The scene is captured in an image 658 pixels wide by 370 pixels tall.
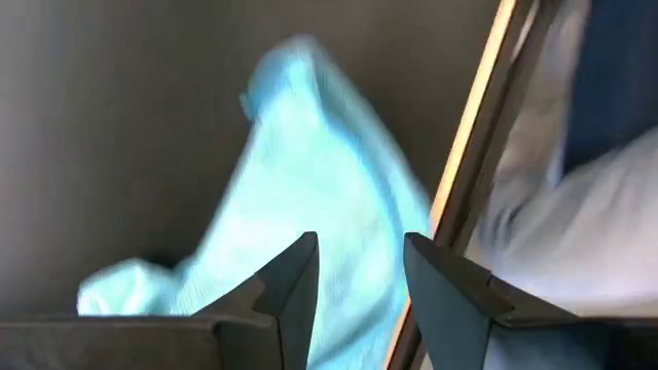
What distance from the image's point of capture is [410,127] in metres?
0.171

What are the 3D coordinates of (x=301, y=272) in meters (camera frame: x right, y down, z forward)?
(-0.007, 0.019, 0.075)

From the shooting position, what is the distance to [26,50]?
0.162m

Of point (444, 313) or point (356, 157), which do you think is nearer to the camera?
point (444, 313)

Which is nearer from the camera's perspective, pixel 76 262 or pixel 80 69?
pixel 80 69

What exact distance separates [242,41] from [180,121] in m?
0.051

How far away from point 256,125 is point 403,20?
0.088 meters

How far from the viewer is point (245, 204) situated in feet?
0.583

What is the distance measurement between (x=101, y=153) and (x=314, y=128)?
0.115m

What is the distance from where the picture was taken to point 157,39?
0.160 metres

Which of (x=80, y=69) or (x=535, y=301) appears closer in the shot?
(x=535, y=301)

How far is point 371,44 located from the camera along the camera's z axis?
0.528 ft

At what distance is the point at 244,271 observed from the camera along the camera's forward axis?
17.9 cm

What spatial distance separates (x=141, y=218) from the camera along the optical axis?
18.5cm

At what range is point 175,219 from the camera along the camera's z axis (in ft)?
0.608

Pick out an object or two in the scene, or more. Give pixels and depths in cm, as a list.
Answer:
- towel (298, 185): 17.6 cm

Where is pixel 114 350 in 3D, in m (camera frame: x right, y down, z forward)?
(-0.024, 0.018, 0.036)
